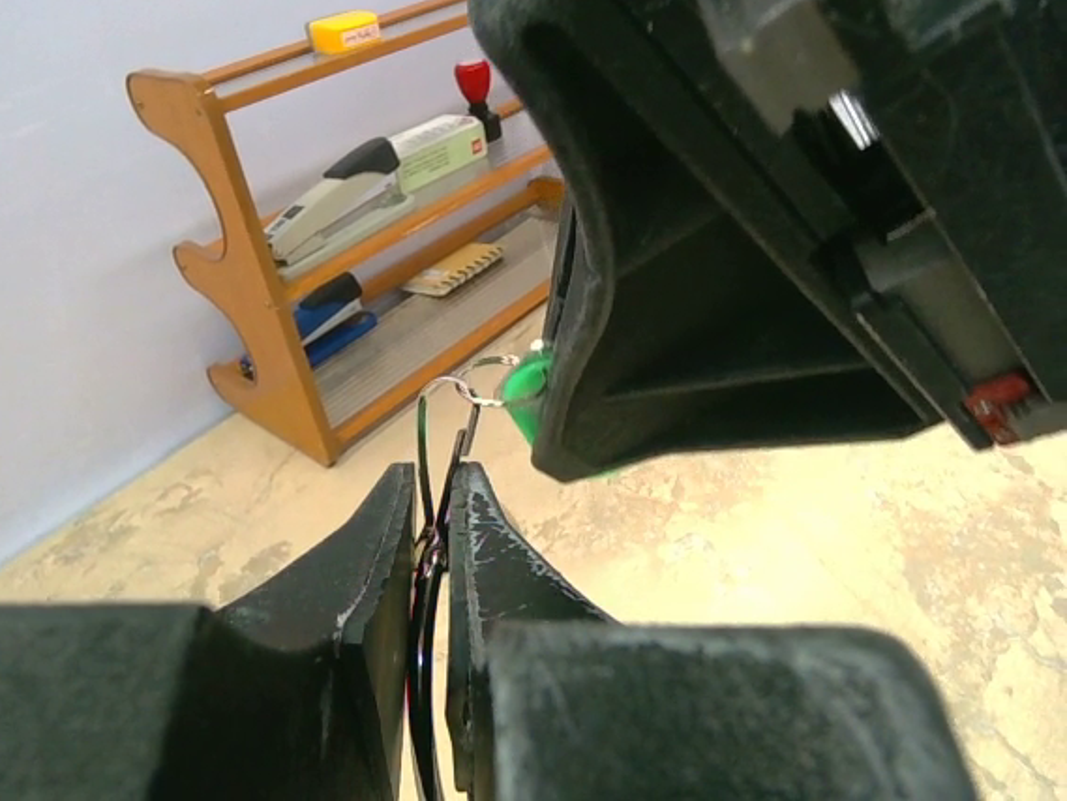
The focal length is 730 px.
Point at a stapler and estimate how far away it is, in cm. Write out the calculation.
Position in the image: (368, 190)
Edges: (353, 150), (393, 220)
Span in pixels = sqrt((393 - 353)^2 + (220 - 150)^2) = 81 px
Actual span ≈ 6.3 cm
Depth = focal length * actual span / span in pixels = 730 * 6.3 / 81 = 56.8 cm
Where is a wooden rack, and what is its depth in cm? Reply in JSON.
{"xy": [319, 411], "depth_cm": 56.0}
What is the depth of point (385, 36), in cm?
53.9
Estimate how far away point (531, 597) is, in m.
0.082
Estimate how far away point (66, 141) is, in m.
0.560
